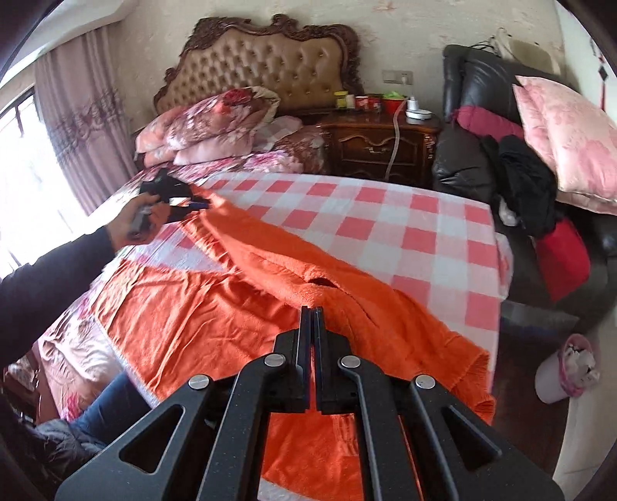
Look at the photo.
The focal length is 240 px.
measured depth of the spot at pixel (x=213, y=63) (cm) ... 131
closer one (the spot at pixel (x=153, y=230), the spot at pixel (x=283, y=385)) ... spot at pixel (x=283, y=385)
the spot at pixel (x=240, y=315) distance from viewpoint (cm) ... 31
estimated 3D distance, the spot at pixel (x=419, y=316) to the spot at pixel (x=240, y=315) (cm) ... 23
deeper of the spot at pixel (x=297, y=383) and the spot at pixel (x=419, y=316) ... spot at pixel (x=419, y=316)
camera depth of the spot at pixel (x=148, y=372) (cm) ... 27
